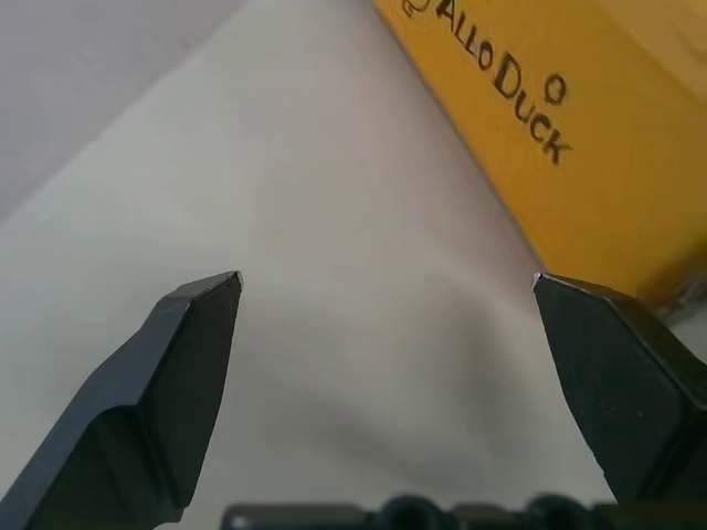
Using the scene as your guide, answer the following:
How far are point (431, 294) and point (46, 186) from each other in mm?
126

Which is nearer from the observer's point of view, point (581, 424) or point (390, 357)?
point (581, 424)

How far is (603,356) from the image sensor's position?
7.6 centimetres

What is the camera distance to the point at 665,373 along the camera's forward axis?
0.06 m

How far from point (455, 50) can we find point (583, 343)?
9.1 centimetres

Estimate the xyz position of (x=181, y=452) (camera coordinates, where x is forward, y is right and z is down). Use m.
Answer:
(0.069, -0.027, 0.030)

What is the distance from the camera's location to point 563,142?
9.9 cm

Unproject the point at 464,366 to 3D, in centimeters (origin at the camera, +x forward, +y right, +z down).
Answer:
(11.4, 2.9, 2.6)

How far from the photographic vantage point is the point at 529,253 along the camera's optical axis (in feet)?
0.43

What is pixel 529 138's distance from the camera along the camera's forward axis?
0.11 m

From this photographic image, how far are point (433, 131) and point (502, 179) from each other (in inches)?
1.39

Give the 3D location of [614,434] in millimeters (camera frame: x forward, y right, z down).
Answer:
(73, 44, 28)

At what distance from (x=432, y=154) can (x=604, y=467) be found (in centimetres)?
10.2

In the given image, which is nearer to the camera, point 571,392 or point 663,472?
point 663,472

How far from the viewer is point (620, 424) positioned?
0.07 meters

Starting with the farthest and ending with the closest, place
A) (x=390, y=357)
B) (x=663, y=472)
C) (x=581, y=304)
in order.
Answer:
(x=390, y=357)
(x=581, y=304)
(x=663, y=472)

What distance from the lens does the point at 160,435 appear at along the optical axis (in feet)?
0.21

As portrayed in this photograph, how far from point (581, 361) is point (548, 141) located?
52mm

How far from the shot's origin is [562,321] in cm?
9.0

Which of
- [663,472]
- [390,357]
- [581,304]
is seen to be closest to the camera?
[663,472]

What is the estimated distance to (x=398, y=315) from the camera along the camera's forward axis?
0.397ft

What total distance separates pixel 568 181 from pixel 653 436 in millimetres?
60
